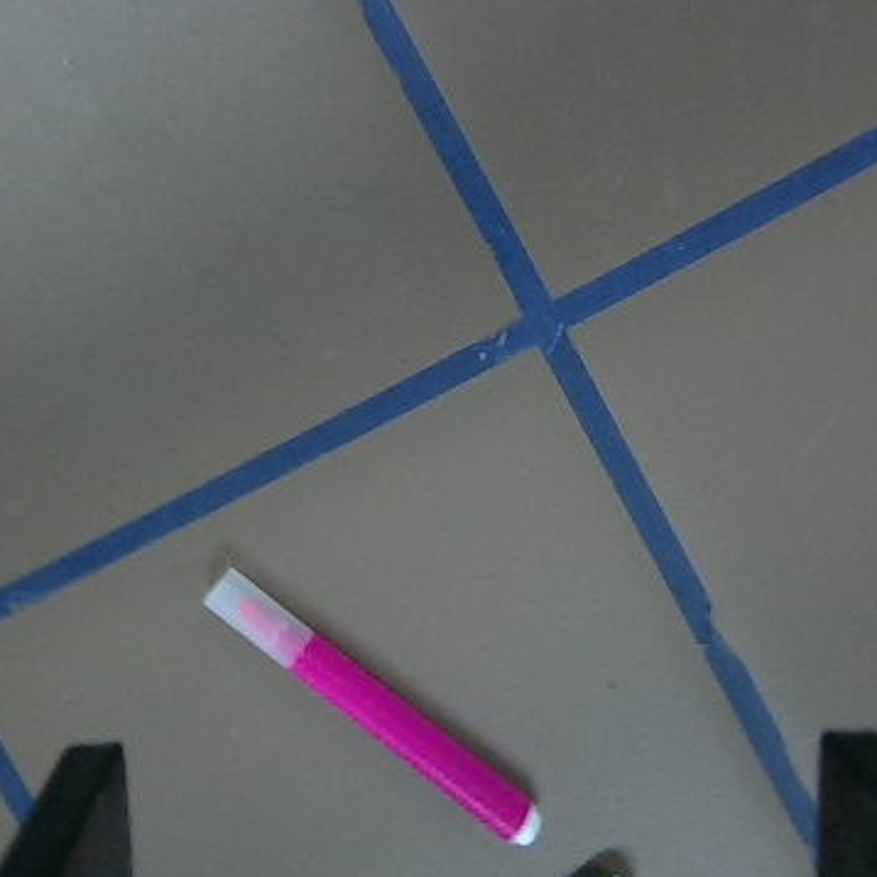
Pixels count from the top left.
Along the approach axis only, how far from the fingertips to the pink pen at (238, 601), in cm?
Around 21.7 cm

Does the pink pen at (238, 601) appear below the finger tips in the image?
No

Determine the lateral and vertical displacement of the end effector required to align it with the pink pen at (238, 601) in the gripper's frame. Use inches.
Left: 2.4 in and down: 1.9 in

